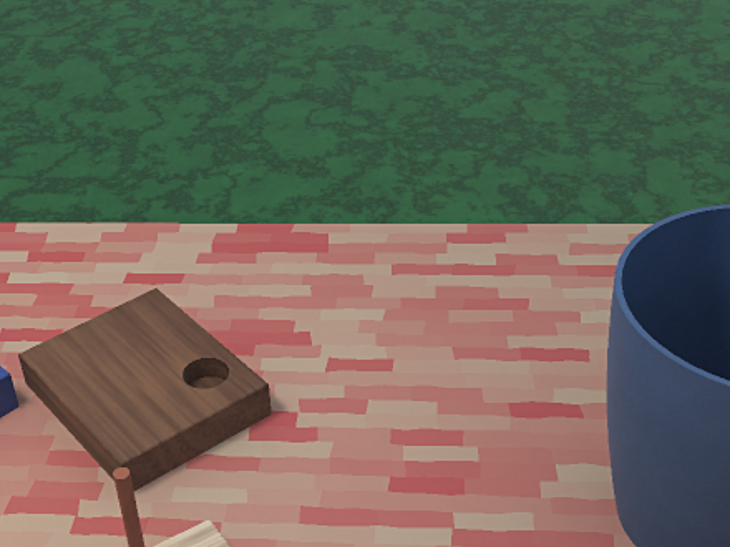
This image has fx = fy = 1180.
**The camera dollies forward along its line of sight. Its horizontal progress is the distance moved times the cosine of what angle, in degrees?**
About 37°.

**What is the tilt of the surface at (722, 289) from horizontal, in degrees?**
About 85°.

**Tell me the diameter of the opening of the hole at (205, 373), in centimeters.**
About 1.8cm.

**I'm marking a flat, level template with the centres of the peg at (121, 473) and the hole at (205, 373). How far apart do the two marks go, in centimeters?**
About 10.9cm.

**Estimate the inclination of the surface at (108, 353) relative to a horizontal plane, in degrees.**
About 0°.

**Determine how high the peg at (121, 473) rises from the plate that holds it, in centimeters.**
About 6.5cm.

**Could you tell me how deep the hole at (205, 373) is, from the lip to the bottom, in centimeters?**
About 1.0cm.

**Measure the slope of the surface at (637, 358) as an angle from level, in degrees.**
About 89°.

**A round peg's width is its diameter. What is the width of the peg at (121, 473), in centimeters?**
About 0.5cm.

